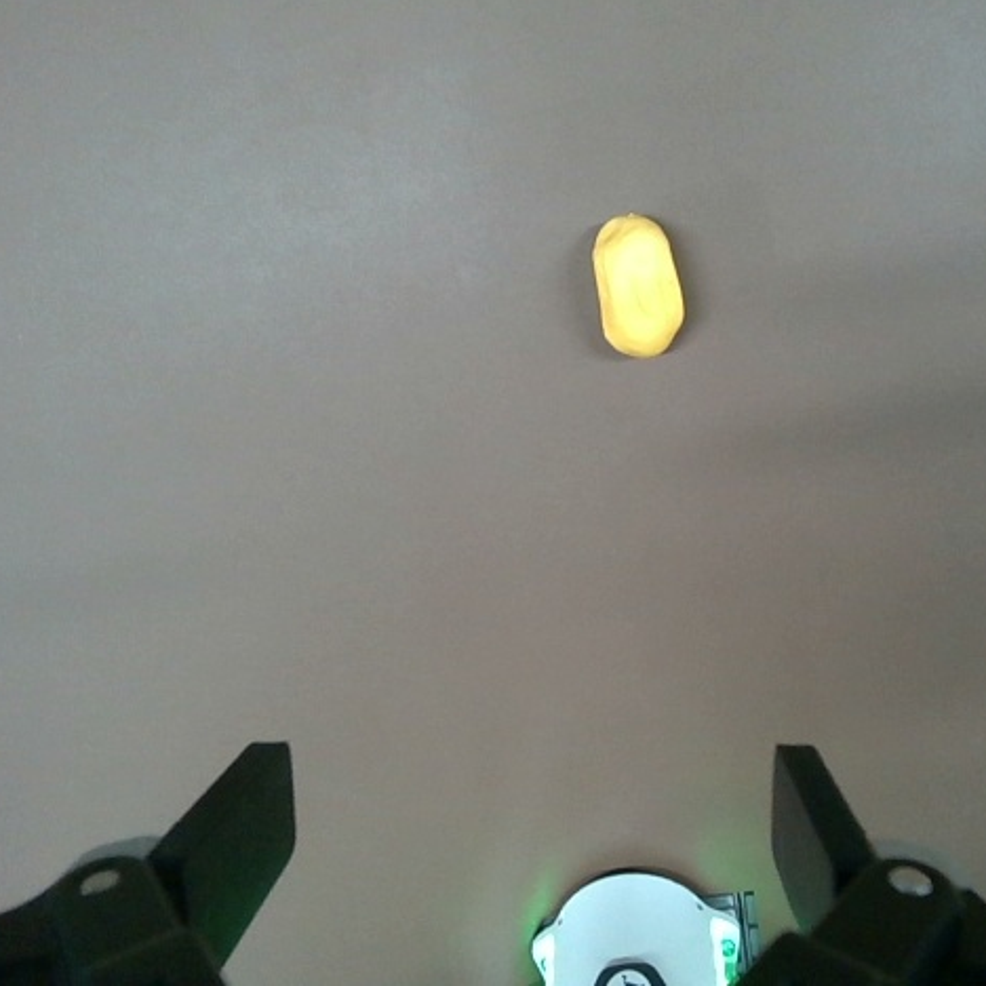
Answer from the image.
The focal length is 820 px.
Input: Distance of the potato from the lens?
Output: ~49.7 centimetres.
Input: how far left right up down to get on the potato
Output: Right: 3.8 centimetres, then up: 17.3 centimetres.
